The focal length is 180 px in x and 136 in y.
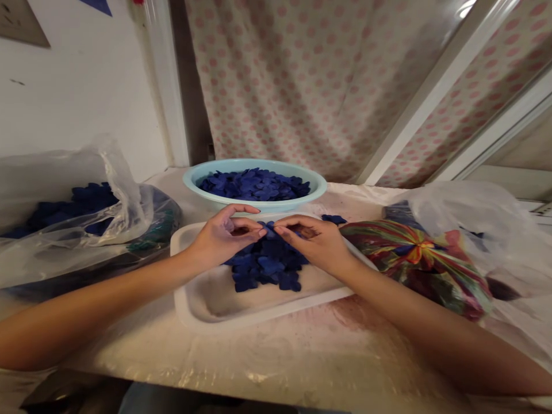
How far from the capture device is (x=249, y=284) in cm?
28.5

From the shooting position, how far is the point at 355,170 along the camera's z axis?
34.33 inches

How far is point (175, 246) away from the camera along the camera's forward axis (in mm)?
258

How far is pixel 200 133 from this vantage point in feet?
2.504

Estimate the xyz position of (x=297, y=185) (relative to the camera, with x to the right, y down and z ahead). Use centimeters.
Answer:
(5.9, -8.3, 53.9)

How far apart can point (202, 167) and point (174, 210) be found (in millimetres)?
194

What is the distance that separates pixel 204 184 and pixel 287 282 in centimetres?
33.2

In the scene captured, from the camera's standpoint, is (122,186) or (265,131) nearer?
(122,186)

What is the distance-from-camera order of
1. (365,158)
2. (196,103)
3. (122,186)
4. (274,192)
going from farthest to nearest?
1. (365,158)
2. (196,103)
3. (274,192)
4. (122,186)

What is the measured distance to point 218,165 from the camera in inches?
18.95

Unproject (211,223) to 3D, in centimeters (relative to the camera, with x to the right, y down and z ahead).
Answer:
(-8.0, 2.7, 21.2)

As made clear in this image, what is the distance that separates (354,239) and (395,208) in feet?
0.740

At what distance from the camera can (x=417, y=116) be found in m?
0.635

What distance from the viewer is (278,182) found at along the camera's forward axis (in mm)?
479

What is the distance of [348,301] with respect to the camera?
30.6 cm

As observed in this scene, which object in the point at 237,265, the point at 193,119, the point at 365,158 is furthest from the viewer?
the point at 365,158

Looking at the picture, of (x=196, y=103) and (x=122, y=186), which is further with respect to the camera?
(x=196, y=103)

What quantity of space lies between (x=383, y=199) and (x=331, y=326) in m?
0.576

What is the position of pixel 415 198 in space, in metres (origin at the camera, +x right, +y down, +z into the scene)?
(0.288, -0.024, 0.435)

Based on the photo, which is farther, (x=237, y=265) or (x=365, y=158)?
(x=365, y=158)

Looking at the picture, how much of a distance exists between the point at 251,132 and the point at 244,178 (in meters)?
0.437

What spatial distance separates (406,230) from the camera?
35.7 cm

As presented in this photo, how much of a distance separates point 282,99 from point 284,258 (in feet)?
2.409
